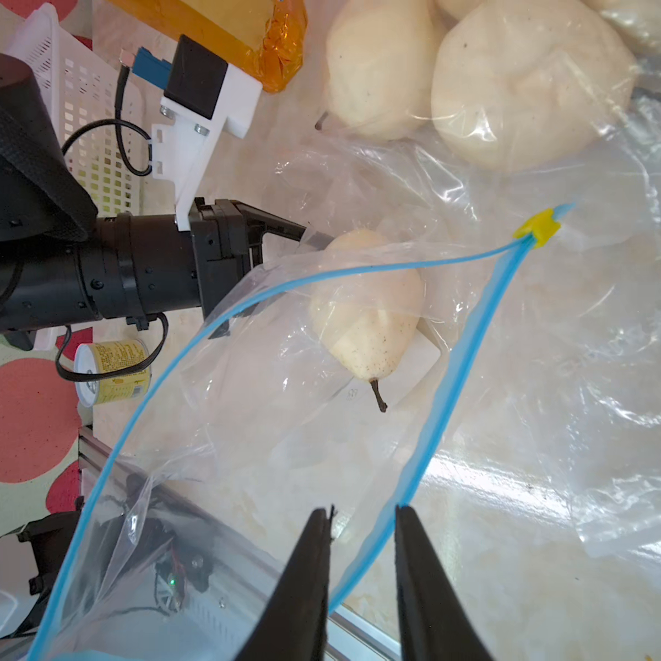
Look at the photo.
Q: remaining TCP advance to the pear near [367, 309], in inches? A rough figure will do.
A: Estimated 5 in.
